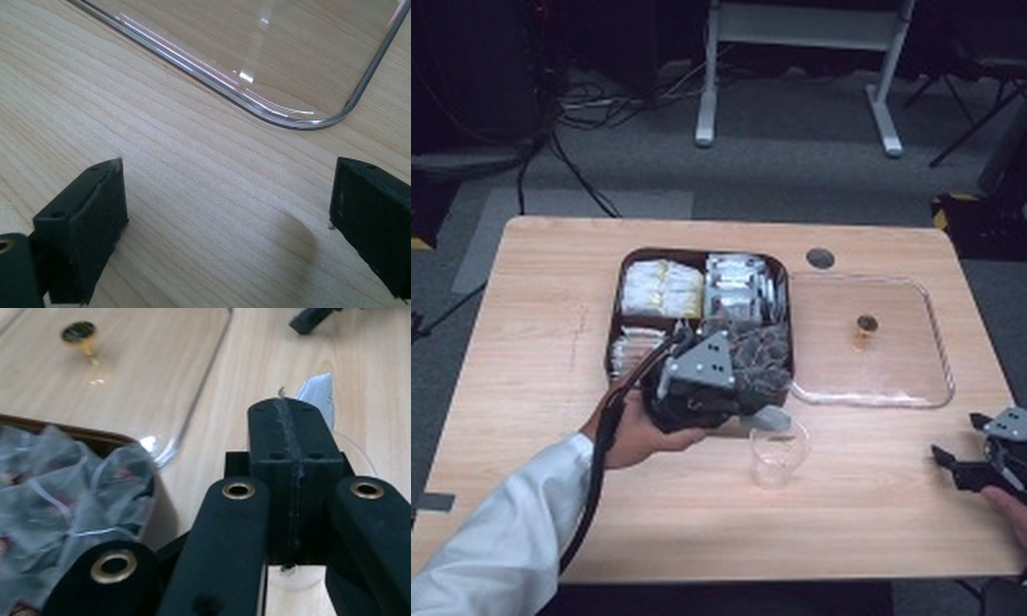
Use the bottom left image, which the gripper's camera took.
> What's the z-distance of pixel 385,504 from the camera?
2.8 in
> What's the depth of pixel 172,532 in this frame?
10.2 in
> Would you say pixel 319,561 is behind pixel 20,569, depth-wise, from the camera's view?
nope
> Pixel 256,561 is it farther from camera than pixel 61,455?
nope
